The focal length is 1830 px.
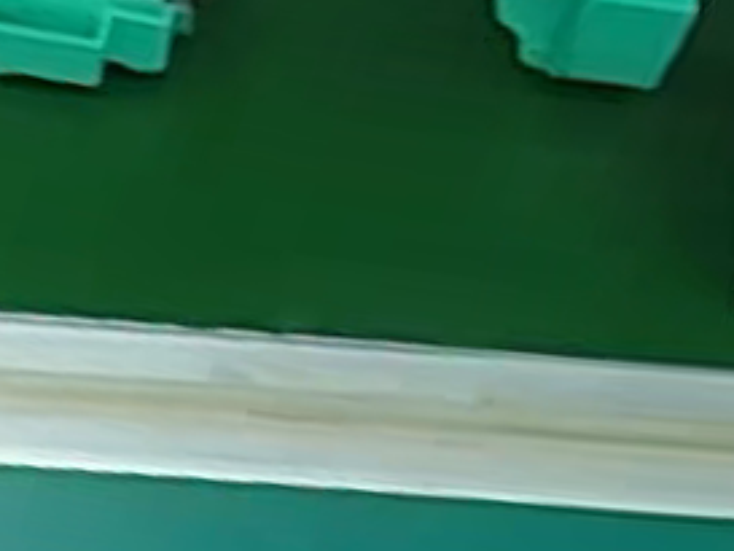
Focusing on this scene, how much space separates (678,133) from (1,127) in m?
0.178

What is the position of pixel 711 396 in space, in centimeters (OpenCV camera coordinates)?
(8.2, 2.9, 45.3)

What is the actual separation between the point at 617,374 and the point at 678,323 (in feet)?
0.078

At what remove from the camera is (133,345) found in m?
0.434

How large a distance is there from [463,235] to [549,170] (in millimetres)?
29

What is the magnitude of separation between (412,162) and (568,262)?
4.9cm

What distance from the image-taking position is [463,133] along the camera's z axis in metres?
0.490

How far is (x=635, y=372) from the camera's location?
45.4 centimetres

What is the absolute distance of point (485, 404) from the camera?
446 millimetres

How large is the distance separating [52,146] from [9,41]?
4.4 cm

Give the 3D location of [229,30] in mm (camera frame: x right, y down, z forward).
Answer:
(-37, -66, 490)

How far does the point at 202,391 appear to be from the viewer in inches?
17.08

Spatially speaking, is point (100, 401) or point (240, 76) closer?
point (100, 401)

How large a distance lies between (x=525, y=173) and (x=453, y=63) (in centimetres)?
3.7

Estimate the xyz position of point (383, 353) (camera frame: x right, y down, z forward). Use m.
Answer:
(0.004, 0.019, 0.451)

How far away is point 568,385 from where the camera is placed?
452 mm

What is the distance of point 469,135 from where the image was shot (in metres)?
0.490

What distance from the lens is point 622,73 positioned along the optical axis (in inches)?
17.99

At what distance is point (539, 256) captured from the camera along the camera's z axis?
1.565 ft
